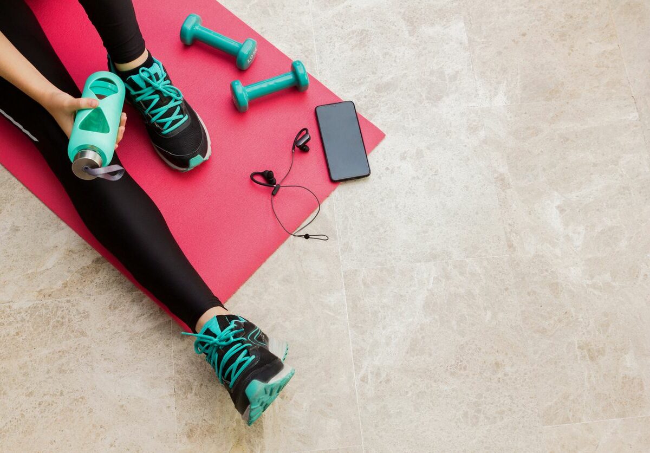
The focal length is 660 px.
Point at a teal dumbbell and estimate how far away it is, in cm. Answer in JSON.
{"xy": [269, 85], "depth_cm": 128.3}
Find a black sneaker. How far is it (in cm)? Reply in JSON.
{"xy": [166, 116], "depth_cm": 120.6}
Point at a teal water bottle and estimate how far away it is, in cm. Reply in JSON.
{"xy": [96, 125], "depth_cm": 105.4}
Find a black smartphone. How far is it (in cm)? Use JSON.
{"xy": [342, 141], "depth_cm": 130.4}
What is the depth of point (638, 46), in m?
1.40
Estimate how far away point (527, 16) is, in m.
1.40
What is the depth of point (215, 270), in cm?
123.8
